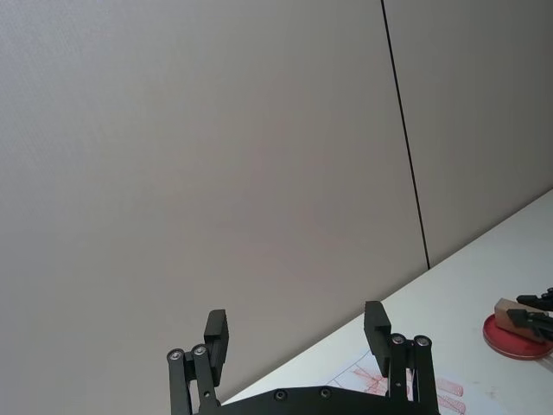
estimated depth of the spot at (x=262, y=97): 36.5 cm
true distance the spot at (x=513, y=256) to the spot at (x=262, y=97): 43.0 cm
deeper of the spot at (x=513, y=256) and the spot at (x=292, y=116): The spot at (x=513, y=256)
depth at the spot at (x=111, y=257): 31.7 cm
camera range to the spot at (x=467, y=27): 49.1 cm
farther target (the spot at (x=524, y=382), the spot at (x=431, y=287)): The spot at (x=431, y=287)
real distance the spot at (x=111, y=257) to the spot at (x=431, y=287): 40.7 cm
